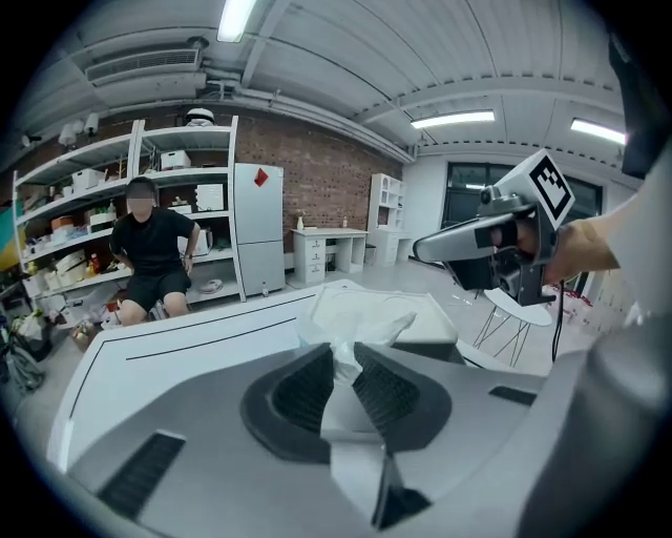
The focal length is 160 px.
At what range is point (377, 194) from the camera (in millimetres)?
3130

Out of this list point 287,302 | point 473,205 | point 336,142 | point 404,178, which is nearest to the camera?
point 287,302

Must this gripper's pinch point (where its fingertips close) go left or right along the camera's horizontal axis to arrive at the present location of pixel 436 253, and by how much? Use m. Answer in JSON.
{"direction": "right", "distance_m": 0.094}

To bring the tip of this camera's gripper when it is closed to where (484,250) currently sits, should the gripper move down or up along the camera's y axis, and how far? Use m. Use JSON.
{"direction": "up", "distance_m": 0.071}

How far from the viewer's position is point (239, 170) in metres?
1.298

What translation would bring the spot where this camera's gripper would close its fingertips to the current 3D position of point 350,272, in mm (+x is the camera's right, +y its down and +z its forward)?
(180, 35, 2768)

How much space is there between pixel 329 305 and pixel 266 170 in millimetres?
1787

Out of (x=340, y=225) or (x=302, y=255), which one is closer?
(x=302, y=255)

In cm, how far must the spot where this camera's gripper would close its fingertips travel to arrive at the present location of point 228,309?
37.4

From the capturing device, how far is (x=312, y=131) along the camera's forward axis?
83.01 inches

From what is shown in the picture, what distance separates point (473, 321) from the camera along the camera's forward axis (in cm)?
162.4

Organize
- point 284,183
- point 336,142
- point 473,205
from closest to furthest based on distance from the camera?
1. point 284,183
2. point 336,142
3. point 473,205

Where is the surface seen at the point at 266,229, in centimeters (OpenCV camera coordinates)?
(-83.7, -43.5, 168.0)

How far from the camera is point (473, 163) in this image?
261.5 centimetres

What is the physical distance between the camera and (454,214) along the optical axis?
10.784 ft

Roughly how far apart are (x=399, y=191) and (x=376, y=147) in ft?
3.727

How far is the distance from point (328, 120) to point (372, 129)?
4.345 ft

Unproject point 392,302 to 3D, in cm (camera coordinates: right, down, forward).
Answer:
(10.4, 6.8, 30.3)

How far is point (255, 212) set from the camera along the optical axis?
154.5cm

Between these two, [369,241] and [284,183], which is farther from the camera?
[369,241]

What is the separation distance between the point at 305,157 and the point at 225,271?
212.3 centimetres

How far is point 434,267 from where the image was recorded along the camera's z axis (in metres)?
3.561

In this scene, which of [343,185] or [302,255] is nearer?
[302,255]

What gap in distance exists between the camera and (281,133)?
6.111 ft

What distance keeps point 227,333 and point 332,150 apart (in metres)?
3.104

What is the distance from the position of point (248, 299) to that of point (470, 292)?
3533 millimetres

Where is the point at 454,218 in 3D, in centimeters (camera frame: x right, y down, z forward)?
(279.2, -122.1, 330.3)
